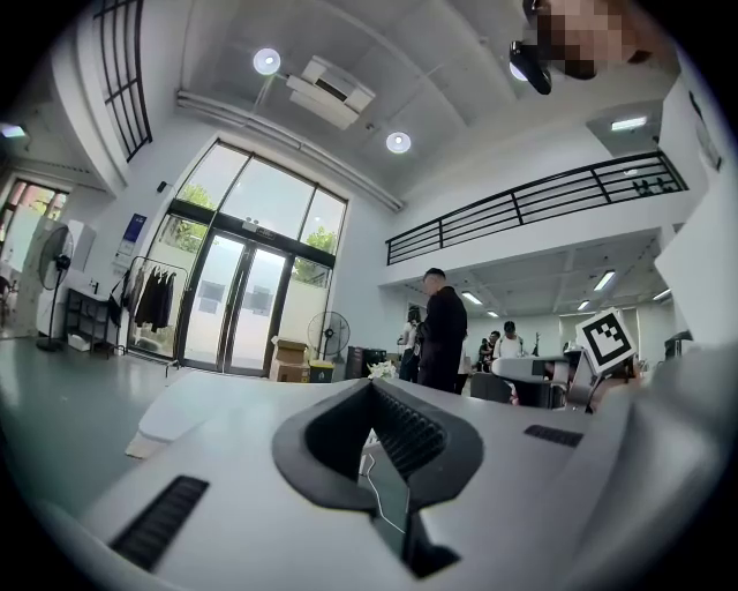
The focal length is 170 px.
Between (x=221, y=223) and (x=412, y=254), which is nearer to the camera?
(x=221, y=223)

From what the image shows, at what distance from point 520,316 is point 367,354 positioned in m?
6.089

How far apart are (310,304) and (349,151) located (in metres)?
4.143

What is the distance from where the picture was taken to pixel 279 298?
3.025 metres

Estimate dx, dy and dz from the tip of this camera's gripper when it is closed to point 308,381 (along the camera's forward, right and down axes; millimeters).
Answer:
(2275, -916, 1246)

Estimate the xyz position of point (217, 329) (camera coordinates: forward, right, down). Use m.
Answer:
(2.303, -2.481, 0.569)

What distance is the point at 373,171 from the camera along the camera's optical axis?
4405mm

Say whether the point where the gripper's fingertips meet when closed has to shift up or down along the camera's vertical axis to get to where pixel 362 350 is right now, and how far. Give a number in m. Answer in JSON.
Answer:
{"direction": "down", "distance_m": 0.913}

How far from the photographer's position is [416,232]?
394.6 centimetres

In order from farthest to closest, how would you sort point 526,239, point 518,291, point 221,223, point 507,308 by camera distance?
1. point 507,308
2. point 518,291
3. point 221,223
4. point 526,239

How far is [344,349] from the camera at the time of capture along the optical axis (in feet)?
10.921

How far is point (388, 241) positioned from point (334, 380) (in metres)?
3.538

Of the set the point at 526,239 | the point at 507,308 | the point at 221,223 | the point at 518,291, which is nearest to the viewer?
the point at 526,239

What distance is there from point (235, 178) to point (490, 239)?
479.5cm

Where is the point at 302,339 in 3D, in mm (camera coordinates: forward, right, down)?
(3221, -1291, 879)

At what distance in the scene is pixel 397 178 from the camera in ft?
15.487

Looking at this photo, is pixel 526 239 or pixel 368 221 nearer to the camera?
pixel 526 239

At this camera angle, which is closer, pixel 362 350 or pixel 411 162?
pixel 362 350

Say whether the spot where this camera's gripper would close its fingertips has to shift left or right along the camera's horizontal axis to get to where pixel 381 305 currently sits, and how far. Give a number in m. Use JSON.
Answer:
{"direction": "right", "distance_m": 0.283}

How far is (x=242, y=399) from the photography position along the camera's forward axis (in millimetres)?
520

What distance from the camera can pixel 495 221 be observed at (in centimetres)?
253.5

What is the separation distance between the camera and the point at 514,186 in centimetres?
225.9

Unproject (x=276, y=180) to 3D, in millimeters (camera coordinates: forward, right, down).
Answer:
(3147, -2024, -2492)

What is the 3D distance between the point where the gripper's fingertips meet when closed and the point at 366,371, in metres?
3.079

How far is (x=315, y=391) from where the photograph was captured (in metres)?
0.794

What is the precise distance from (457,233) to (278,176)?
157.21 inches

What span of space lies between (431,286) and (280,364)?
223.6cm
